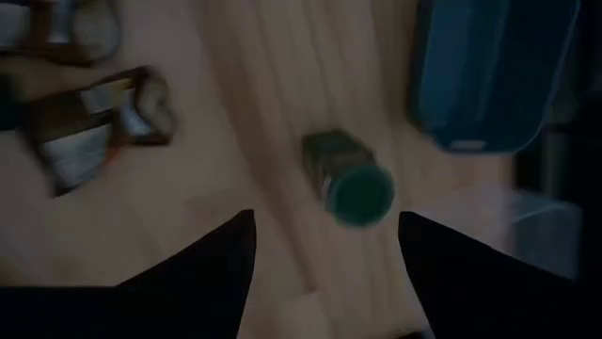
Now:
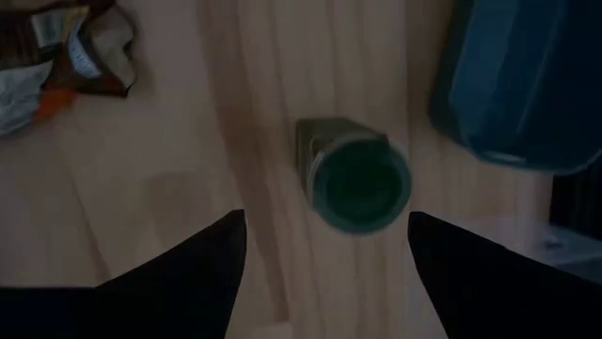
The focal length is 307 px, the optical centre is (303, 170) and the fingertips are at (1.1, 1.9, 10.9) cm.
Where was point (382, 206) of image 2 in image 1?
[377, 207]
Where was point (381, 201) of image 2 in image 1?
[376, 203]
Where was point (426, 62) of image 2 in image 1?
[397, 63]
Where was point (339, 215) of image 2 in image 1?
[347, 216]
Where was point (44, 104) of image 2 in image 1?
[108, 158]
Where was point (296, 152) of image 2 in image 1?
[303, 161]
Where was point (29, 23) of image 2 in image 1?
[79, 97]
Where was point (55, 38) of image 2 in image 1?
[105, 106]
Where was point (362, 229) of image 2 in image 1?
[365, 225]
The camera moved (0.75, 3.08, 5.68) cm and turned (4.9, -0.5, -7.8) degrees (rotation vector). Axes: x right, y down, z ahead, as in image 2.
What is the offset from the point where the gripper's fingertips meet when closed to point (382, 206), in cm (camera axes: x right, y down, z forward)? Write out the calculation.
Same point in image 1: (377, 207)
Lens distortion: small
With the camera's turn undone = (377, 207) rotated by (-4.9, 0.5, 7.8) degrees = (373, 244)
Shift in y = 244 - 206 = 38 px
Pixels from centre = 244 - 170 = 74 px
Depth = (focal length * move down - pixels from centre * move ahead) / shift = (307 * 3.08 - 74 * 5.68) / 38 = (945.56 - 420.32) / 38 = 525.24 / 38 = 13.8 cm
Right of the camera = (x - centre x) * depth / focal length = (382 - 303) * 13.8 / 307 = 3.6 cm
Down from the camera = (y - centre y) * depth / focal length = (206 - 170) * 13.8 / 307 = 1.6 cm
Offset = (right, down, depth) - fingertips = (3.6, 1.6, 13.8) - (1.1, 1.9, 10.9) = (2.5, -0.3, 2.9) cm
Between the fingers? no
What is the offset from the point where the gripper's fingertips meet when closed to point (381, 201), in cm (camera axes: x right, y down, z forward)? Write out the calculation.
Same point in image 1: (376, 203)
Lens distortion: small
With the camera's turn undone = (376, 203) rotated by (-4.9, 0.5, 7.8) degrees = (373, 240)
Shift in y = 240 - 201 = 39 px
Pixels from centre = 240 - 170 = 70 px
Depth = (focal length * move down - pixels from centre * move ahead) / shift = (307 * 3.08 - 70 * 5.68) / 39 = (945.56 - 397.6) / 39 = 547.96 / 39 = 14.1 cm
Right of the camera = (x - centre x) * depth / focal length = (381 - 303) * 14.1 / 307 = 3.6 cm
Down from the camera = (y - centre y) * depth / focal length = (201 - 170) * 14.1 / 307 = 1.4 cm
Offset = (right, down, depth) - fingertips = (3.6, 1.4, 14.1) - (1.1, 1.9, 10.9) = (2.5, -0.5, 3.2) cm
Between the fingers? no
